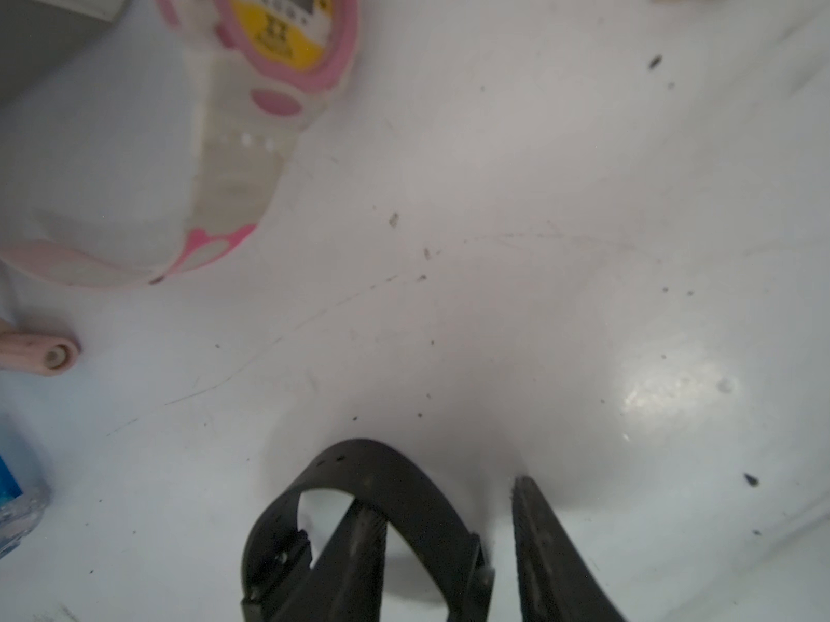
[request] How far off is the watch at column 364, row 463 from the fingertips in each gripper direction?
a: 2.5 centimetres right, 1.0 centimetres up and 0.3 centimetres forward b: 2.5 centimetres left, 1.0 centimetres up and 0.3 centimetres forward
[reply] b: 2.5 centimetres left, 1.0 centimetres up and 0.3 centimetres forward
